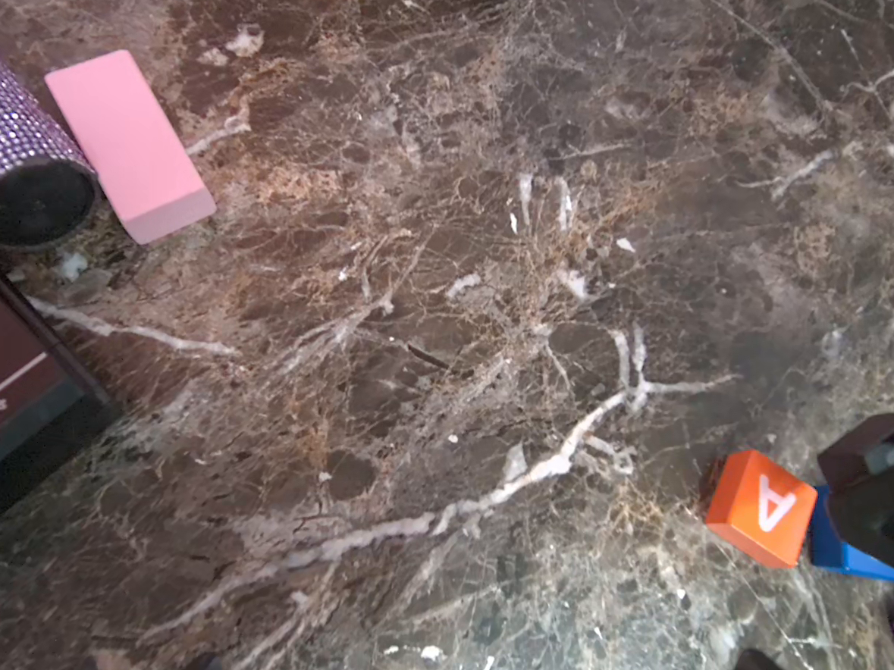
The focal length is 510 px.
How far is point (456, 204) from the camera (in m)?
0.210
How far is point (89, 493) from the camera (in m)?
0.162
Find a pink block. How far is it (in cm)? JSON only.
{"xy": [117, 120], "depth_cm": 17.7}
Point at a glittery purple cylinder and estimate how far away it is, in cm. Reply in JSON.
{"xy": [31, 205], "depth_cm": 16.0}
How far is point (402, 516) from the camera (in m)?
0.177
